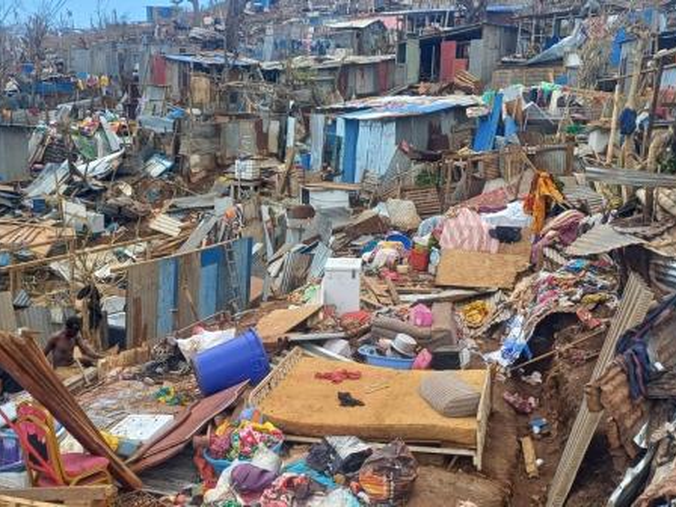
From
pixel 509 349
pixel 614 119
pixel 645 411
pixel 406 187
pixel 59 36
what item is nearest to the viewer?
pixel 645 411

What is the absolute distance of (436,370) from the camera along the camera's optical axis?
27.6 feet

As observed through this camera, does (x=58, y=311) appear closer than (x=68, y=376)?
No

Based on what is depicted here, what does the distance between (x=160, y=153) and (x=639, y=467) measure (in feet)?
69.1

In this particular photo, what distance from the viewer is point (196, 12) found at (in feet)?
178

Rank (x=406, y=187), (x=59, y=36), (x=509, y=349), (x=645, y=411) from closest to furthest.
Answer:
(x=645, y=411) < (x=509, y=349) < (x=406, y=187) < (x=59, y=36)

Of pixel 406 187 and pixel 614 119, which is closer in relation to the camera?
pixel 614 119

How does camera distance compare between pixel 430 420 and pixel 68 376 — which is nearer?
pixel 430 420

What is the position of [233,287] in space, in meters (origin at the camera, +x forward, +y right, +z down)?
(12.48, -1.64, 0.53)

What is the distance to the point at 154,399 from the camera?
8.31 m

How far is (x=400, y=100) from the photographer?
22.8 metres

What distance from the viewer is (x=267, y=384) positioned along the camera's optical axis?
298 inches

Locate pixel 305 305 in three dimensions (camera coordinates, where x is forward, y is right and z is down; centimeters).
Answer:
(1069, -43, 69)

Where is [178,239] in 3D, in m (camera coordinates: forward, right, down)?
(15.38, -3.07, -0.28)

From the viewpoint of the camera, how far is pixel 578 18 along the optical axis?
30415mm

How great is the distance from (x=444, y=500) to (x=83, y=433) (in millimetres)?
2797

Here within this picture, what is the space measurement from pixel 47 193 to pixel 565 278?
15.8 m

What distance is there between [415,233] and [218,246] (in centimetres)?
440

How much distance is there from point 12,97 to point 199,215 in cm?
1994

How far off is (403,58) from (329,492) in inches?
1058

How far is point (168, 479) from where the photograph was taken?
670 cm

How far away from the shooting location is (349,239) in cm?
1523

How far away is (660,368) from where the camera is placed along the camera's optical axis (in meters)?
5.90
